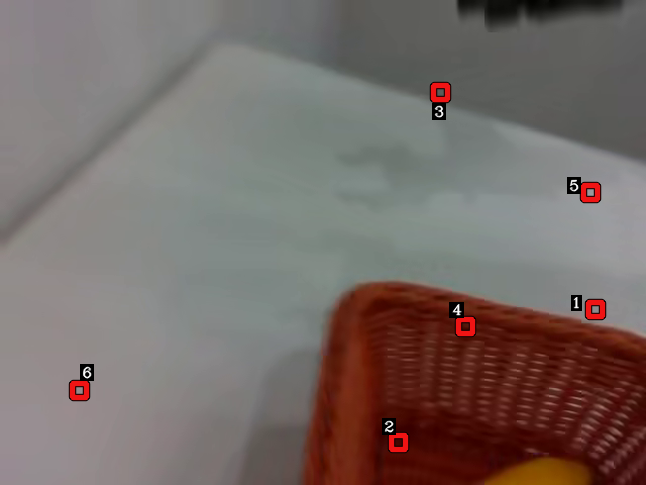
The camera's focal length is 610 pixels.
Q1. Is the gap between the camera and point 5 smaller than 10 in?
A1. no

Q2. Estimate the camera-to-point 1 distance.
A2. I'd say 19.1 in.

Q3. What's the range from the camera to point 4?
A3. Around 13.5 in.

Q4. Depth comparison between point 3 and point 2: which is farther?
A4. Farther: point 3

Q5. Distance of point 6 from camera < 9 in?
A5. no

